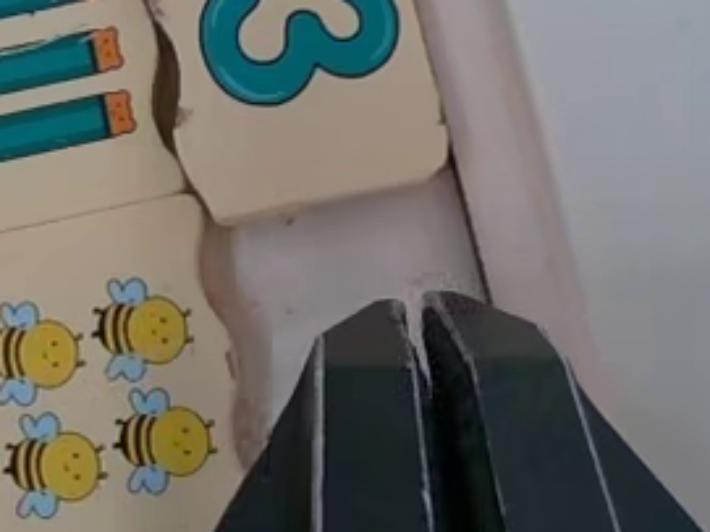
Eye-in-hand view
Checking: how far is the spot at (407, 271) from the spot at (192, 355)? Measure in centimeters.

2.4 cm

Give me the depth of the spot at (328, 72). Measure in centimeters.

10.9 cm

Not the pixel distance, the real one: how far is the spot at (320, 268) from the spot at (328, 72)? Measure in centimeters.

2.1 cm

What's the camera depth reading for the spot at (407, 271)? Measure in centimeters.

10.9 cm

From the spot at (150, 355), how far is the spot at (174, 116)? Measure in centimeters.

2.5 cm

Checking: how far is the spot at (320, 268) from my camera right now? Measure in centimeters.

10.8 cm

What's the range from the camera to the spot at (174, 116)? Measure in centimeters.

10.8 cm

